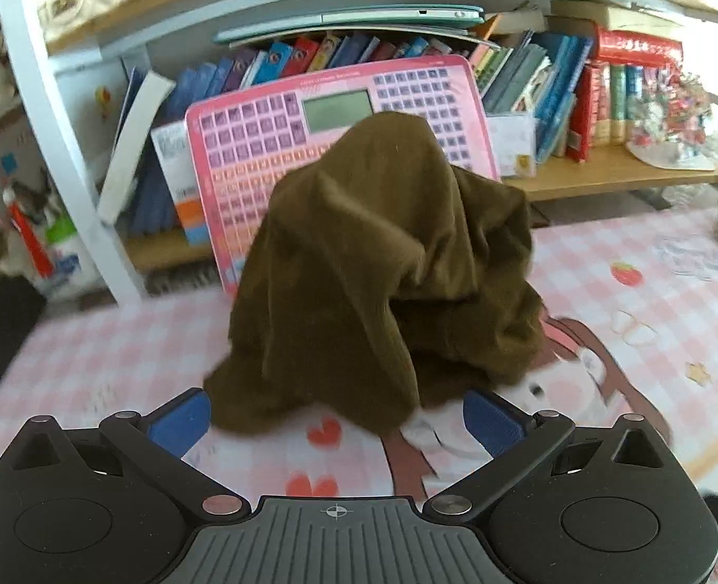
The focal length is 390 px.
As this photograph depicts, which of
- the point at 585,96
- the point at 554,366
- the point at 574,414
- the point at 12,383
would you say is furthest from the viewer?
the point at 585,96

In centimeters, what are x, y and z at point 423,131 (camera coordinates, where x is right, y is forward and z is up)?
(3.3, 18.4, 8.1)

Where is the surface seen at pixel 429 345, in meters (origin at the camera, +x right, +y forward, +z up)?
(0.043, 0.235, -0.032)

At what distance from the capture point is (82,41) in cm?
27.6

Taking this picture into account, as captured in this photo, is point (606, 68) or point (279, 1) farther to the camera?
point (606, 68)

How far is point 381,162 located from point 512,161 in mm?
330

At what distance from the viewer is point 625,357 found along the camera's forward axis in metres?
0.264

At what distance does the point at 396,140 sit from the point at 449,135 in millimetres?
240

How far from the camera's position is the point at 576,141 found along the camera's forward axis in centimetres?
46.0

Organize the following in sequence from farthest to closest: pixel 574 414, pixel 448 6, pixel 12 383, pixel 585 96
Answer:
pixel 585 96, pixel 12 383, pixel 448 6, pixel 574 414

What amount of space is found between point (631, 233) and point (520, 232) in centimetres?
29.2

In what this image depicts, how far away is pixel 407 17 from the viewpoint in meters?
0.313

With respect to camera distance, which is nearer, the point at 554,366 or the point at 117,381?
the point at 554,366

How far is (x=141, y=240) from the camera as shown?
46.5 centimetres

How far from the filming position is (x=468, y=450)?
9.22 inches

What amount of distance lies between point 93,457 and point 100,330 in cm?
40.7

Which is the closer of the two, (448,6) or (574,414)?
(574,414)

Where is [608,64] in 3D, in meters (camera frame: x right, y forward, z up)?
(0.389, 0.434, 0.348)

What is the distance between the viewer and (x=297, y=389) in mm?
205

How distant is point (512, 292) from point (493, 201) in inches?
2.14

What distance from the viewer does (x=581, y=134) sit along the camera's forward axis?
0.450 meters

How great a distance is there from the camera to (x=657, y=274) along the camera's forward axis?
0.332m

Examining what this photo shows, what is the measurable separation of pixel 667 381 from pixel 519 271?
17.1 cm
